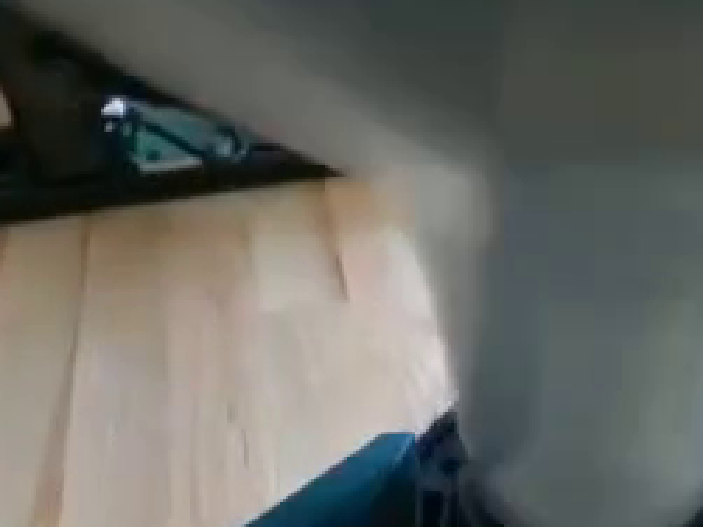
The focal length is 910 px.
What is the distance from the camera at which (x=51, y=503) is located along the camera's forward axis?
39.1 cm

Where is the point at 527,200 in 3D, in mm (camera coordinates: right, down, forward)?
(13, -5, 68)

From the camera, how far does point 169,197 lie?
0.544 meters

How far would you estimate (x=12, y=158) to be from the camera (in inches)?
21.63

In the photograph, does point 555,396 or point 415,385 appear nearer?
point 555,396

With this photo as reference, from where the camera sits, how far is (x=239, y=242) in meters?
0.508

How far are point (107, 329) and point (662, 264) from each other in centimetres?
42.4

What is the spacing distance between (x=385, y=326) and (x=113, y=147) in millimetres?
197

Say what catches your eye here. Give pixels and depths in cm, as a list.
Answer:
- lightbulb (586, 228): 6.7 cm

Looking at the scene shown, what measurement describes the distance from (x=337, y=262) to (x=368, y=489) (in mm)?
400

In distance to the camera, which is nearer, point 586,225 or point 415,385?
point 586,225

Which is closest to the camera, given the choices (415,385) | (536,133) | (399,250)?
(536,133)

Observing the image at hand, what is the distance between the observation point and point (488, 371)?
0.275 feet

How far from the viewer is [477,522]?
0.332 feet

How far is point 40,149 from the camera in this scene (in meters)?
0.529

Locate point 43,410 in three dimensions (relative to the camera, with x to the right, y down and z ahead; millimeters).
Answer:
(-133, 66, 430)

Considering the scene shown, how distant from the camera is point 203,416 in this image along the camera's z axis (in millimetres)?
417

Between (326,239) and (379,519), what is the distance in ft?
1.371
